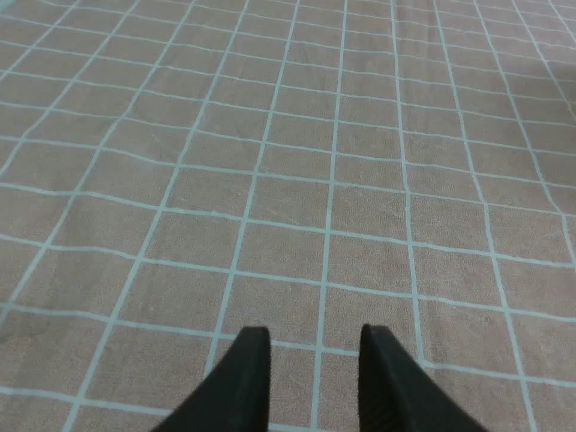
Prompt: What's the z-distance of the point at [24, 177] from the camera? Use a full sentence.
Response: From where the picture was taken, the point at [24, 177] is about 31.1cm away.

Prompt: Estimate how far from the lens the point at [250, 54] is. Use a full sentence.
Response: The depth at the point at [250, 54] is 44.9cm.

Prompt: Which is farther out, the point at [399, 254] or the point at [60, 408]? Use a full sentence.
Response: As for the point at [399, 254] and the point at [60, 408], the farther away is the point at [399, 254].

